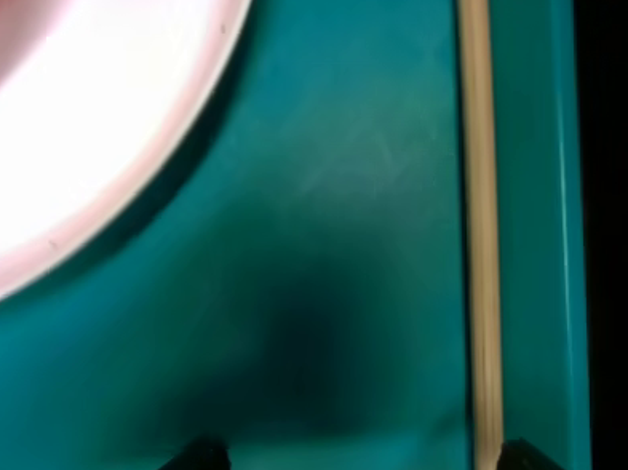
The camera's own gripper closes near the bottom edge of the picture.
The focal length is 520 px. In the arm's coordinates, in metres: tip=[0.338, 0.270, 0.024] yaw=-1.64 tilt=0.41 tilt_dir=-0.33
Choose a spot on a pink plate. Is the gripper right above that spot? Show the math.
Pink plate: pixel (0, 135)
Going straight down, the gripper lands at: (348, 418)
Gap right in the picture ≈ -0.074 m
Gap up in the picture ≈ 0.064 m
Picture right, in the arm's axes = (cos(yaw), sin(yaw)) = (cos(-1.64), sin(-1.64)) = (-0.069, -0.998)
Picture up, in the arm's axes = (-sin(yaw), cos(yaw)) = (0.998, -0.069)
Move = gap right * picture right + gap up * picture up = -0.074 * (-0.069, -0.998) + 0.064 * (0.998, -0.069) = (0.069, 0.069) m
New position = tip + move = (0.338, 0.270) + (0.069, 0.069) = (0.407, 0.339) m
Distance to move = sqrt(0.069^2 + 0.069^2) = 0.098 m
Lined up (within 0.02 m)? 0.098 >= 0.02, so no
